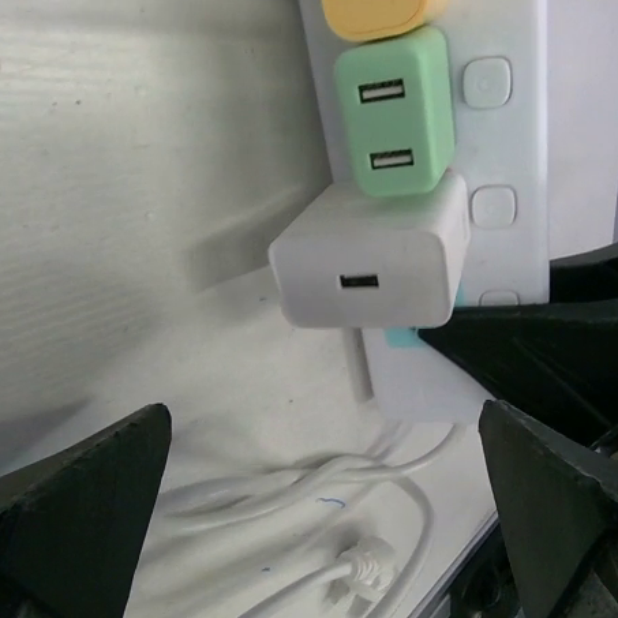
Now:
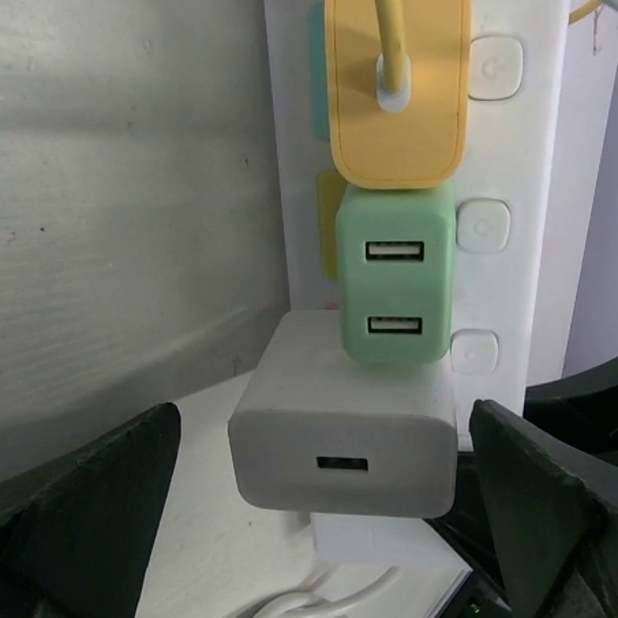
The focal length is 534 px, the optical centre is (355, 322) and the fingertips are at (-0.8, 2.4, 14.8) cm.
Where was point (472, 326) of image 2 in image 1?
[489, 182]
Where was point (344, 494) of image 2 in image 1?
[363, 309]
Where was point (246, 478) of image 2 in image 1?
[288, 302]
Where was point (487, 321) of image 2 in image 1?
[502, 175]
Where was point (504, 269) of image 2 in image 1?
[511, 122]
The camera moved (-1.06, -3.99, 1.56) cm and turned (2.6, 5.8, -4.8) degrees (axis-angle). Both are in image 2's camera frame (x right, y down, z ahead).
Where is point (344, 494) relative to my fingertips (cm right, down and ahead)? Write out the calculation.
In image 1: (363, 309)
Lens distortion: small
Corrected for the turn = (363, 309) rotated by (-2.6, -5.8, 4.8) degrees = (309, 332)
Parallax in y = 332 - 494 = -162 px
Pixels from centre = 332 - 322 = 10 px
Depth = (focal length * move down - pixels from centre * move ahead) / parallax = (534 * (-3.99) - 10 * 1.56) / (-162) = (-2130.66 - 15.6) / (-162) = -2146.26 / (-162) = 13.2 cm
Right of the camera = (x - centre x) * depth / focal length = (344 - 355) * 13.2 / 534 = -0.3 cm
Down from the camera = (y - centre y) * depth / focal length = (494 - 322) * 13.2 / 534 = 4.3 cm
From the fingertips = (right, down, depth) - fingertips = (-0.3, 4.3, 13.2) - (-0.8, 2.4, 14.8) = (0.5, 1.9, -1.6) cm
Between the fingers? yes
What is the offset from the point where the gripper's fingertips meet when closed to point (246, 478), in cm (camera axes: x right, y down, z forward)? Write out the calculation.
In image 1: (288, 302)
Lens distortion: small
Corrected for the turn = (288, 302) rotated by (-2.6, -5.8, 4.8) degrees = (233, 318)
Parallax in y = 318 - 478 = -160 px
Pixels from centre = 318 - 322 = -4 px
Depth = (focal length * move down - pixels from centre * move ahead) / parallax = (534 * (-3.99) - (-4) * 1.56) / (-160) = (-2130.66 - (-6.24)) / (-160) = -2124.42 / (-160) = 13.3 cm
Right of the camera = (x - centre x) * depth / focal length = (246 - 355) * 13.3 / 534 = -2.7 cm
Down from the camera = (y - centre y) * depth / focal length = (478 - 322) * 13.3 / 534 = 3.9 cm
From the fingertips = (right, down, depth) - fingertips = (-2.7, 3.9, 13.3) - (-0.8, 2.4, 14.8) = (-1.9, 1.5, -1.5) cm
Between the fingers? yes
